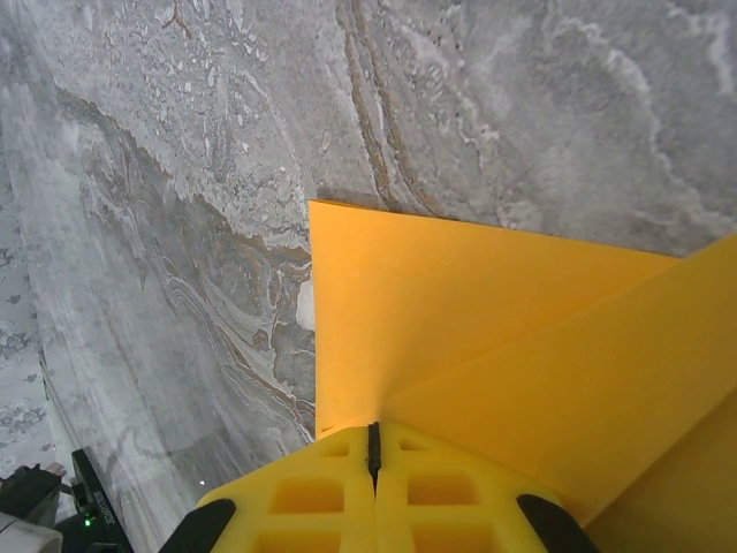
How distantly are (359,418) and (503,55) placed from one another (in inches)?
2.95

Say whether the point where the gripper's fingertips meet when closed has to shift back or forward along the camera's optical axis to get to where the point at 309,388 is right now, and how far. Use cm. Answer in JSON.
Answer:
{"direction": "forward", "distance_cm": 2.2}

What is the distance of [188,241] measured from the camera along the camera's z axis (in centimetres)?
15.4

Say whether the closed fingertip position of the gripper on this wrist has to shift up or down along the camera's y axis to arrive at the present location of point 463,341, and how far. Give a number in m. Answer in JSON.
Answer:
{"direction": "up", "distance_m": 0.025}

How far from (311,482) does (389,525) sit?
0.060 ft

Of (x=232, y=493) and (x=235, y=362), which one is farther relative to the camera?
(x=235, y=362)

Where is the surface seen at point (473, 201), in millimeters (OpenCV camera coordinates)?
(16, -12, 70)

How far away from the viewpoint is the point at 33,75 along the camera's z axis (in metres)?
0.289

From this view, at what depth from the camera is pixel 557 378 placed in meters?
0.064

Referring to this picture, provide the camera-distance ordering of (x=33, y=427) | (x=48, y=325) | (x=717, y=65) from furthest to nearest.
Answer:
1. (x=33, y=427)
2. (x=48, y=325)
3. (x=717, y=65)

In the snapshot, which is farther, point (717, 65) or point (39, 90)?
point (39, 90)

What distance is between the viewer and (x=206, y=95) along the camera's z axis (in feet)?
0.412

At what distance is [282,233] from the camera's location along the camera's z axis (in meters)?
0.111

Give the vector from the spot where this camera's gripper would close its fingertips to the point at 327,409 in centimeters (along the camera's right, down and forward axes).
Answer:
(-1.1, -0.4, 1.4)

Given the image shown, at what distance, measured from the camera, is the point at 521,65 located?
6.0 cm

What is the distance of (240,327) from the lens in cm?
13.8

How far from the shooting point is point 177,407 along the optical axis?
0.649ft

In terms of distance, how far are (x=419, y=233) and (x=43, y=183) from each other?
37.1 centimetres

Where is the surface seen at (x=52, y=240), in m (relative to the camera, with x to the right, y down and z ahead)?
(-0.253, -0.029, 0.355)

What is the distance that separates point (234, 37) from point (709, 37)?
100mm

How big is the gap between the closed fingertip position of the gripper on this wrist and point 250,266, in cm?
6.1

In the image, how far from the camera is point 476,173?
0.069 metres

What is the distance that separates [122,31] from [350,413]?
0.161 meters

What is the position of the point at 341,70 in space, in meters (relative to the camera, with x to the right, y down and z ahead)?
(-0.005, -0.039, 0.085)

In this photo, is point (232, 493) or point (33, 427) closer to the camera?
point (232, 493)

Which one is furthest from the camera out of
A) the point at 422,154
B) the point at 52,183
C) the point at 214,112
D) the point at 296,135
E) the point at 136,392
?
the point at 52,183

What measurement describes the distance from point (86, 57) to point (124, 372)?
6.56 inches
